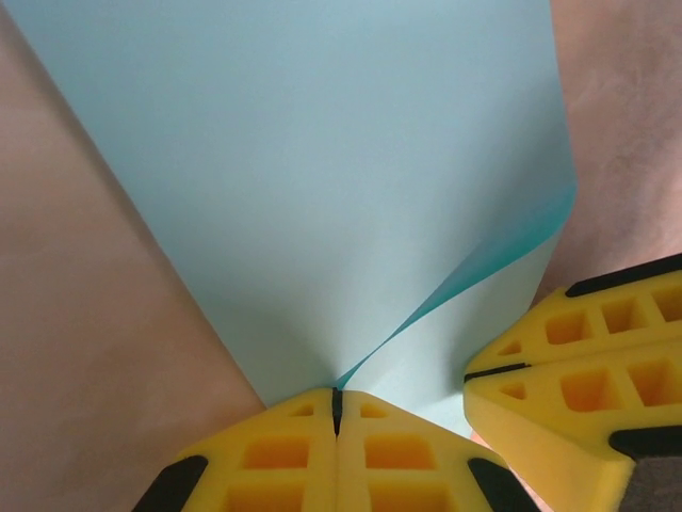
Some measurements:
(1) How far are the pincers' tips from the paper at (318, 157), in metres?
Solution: 0.056
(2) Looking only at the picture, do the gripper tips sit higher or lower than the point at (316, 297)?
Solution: lower
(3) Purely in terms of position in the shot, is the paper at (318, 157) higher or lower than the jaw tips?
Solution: higher
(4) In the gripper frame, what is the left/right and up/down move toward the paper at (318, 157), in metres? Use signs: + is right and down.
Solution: -0.004, -0.055
